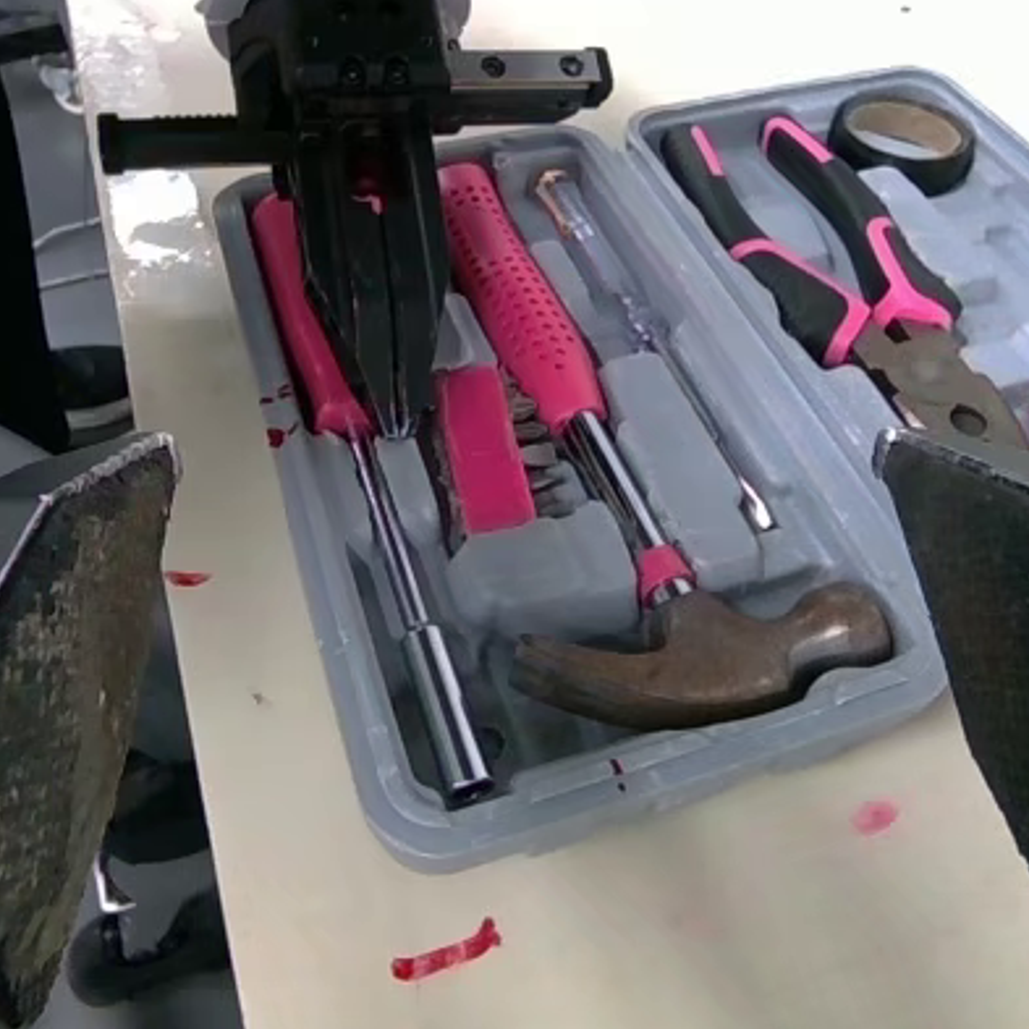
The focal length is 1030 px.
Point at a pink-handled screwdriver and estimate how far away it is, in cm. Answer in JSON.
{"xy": [339, 415], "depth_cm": 23.4}
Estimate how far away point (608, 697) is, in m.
0.193
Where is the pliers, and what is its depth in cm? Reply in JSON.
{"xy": [891, 325], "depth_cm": 26.0}
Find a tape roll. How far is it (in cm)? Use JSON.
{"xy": [881, 129], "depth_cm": 31.2}
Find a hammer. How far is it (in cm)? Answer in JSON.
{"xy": [718, 663], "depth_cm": 19.6}
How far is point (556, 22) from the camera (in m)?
0.380
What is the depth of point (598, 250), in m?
0.282
